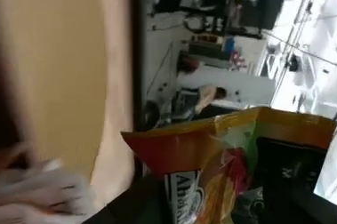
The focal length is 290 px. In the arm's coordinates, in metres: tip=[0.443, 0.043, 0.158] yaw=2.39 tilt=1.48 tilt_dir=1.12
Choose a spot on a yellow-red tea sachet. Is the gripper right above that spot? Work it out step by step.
Yellow-red tea sachet: pixel (218, 180)
Spot straight below the gripper: (218, 184)
Error right in the image ≈ 0.004 m
Error up in the image ≈ 0.010 m
Image right, in the arm's axes = (cos(yaw), sin(yaw)) = (cos(2.39), sin(2.39)) = (-0.731, 0.683)
Image up, in the arm's axes = (-sin(yaw), cos(yaw)) = (-0.683, -0.731)
Move = error right × image right + error up × image up = 0.004 × (-0.731, 0.683) + 0.010 × (-0.683, -0.731) = (-0.010, -0.005) m
Target = tip + move = (0.443, 0.043) + (-0.010, -0.005) = (0.433, 0.038) m
Length of the move = √((-0.010)² + (-0.005)²) = 0.011 m
Lined up (within 0.02 m)? 0.011 < 0.02, so yes
